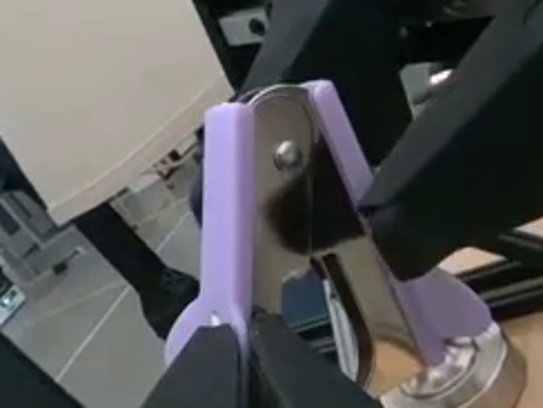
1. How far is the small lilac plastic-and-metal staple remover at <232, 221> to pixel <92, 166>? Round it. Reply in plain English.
Straight-line distance, the small lilac plastic-and-metal staple remover at <232, 221> to pixel <92, 166>: 38 cm.
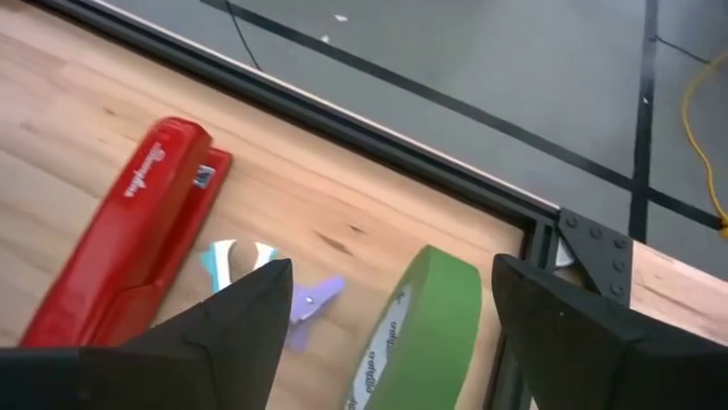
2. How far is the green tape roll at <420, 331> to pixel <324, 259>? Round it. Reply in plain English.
Straight-line distance, the green tape roll at <420, 331> to pixel <324, 259>: 14 cm.
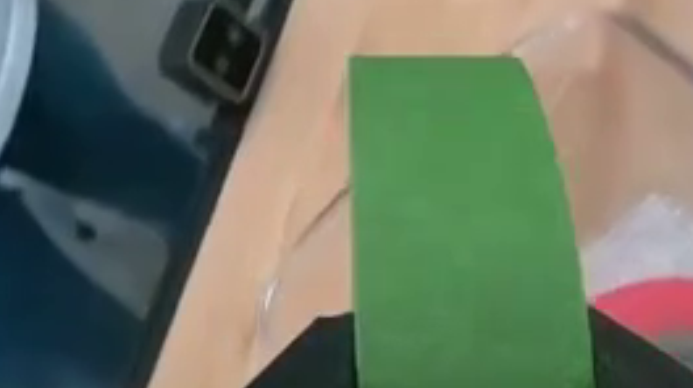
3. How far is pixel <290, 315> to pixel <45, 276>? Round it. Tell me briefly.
Straight-line distance, pixel <290, 315> to pixel <45, 276>: 41 cm.
